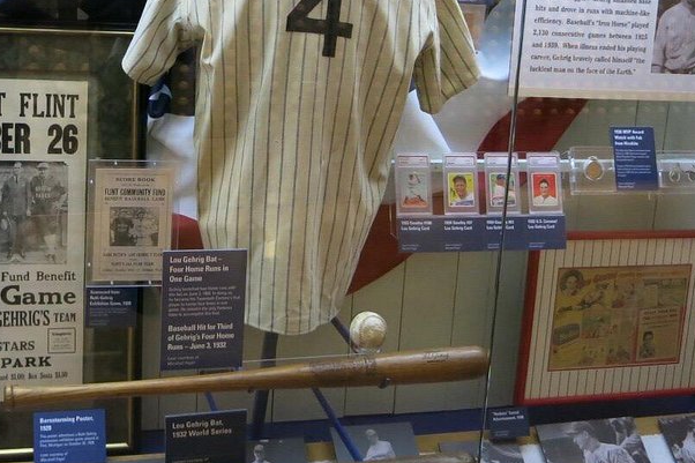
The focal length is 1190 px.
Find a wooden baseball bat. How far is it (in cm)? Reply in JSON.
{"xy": [271, 379], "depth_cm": 205.0}
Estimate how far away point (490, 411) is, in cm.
225.0
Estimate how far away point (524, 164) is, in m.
2.18
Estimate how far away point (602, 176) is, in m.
2.26
